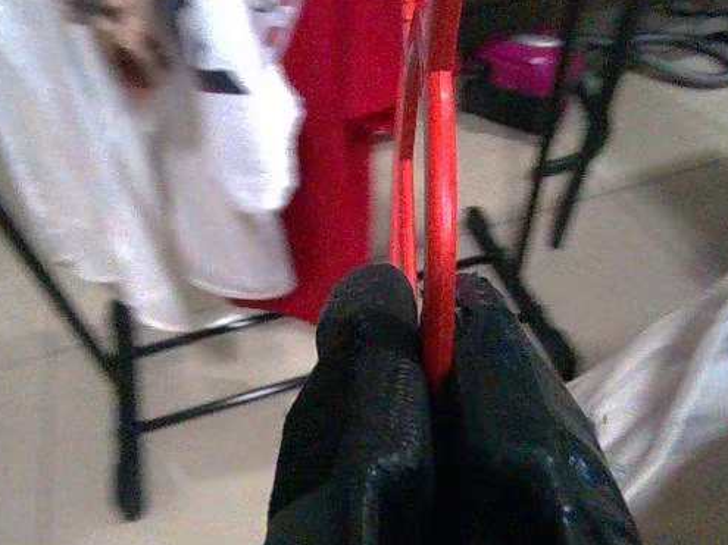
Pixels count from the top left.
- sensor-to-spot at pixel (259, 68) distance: 17.8 in
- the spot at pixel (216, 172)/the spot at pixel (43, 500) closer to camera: the spot at pixel (216, 172)
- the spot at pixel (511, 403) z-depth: 2.4 in
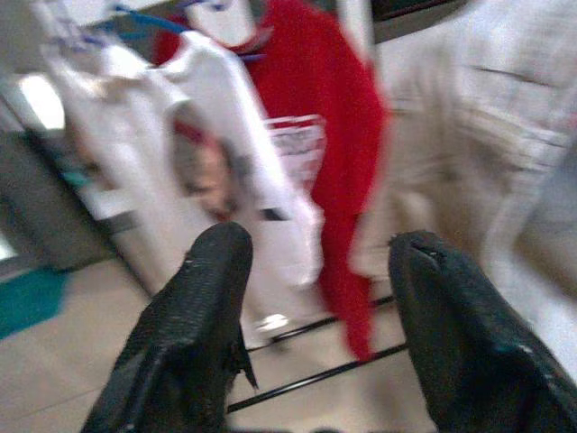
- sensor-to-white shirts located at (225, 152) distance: 16.9 in
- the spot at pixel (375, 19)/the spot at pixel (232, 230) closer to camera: the spot at pixel (232, 230)
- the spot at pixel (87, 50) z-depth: 17.1 in
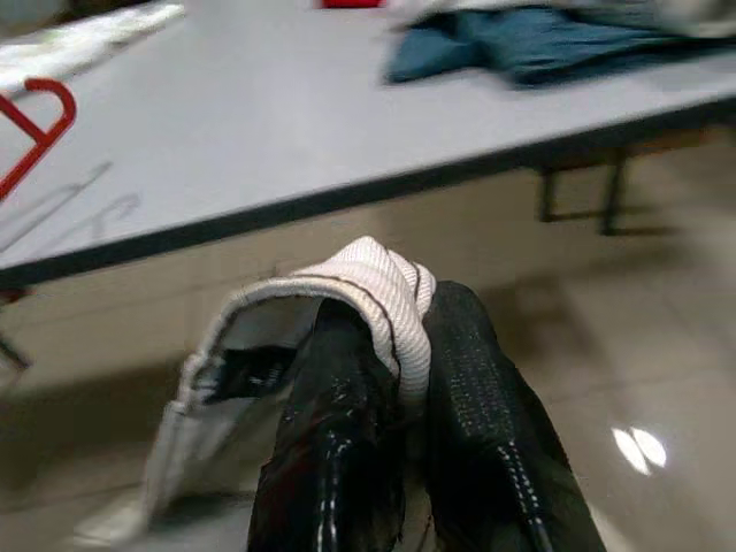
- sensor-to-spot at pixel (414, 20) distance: 13.9 in
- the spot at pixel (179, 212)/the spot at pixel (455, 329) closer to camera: the spot at pixel (455, 329)
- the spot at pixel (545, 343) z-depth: 35.4 in
